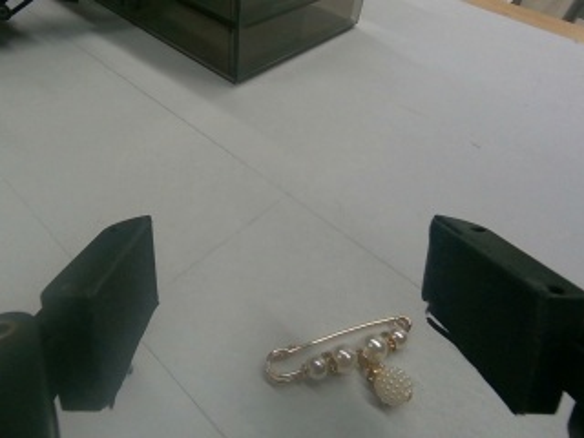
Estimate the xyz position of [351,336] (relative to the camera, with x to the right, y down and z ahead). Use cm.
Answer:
(2.1, 4.3, 14.9)

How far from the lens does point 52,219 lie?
0.164 metres

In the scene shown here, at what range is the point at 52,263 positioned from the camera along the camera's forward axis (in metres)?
0.152

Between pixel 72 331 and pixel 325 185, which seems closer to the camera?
pixel 72 331

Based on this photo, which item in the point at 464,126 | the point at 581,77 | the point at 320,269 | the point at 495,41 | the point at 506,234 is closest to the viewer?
the point at 320,269

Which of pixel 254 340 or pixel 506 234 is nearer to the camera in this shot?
pixel 254 340

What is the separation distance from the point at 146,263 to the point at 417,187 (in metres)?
0.154

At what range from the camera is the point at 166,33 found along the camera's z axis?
261 mm

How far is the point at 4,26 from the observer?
0.261 metres

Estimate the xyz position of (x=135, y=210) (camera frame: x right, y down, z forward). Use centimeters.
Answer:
(-7.1, -0.4, 17.4)

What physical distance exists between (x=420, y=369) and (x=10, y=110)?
241 millimetres

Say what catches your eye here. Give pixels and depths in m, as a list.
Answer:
- brooch (344, 362): 0.137 m

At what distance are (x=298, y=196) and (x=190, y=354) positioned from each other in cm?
8.9

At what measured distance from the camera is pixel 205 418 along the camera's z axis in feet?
0.409

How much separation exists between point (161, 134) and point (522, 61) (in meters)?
0.265

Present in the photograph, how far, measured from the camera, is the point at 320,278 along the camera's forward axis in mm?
164

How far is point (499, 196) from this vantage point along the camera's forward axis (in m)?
0.210

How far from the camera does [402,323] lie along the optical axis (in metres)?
0.153
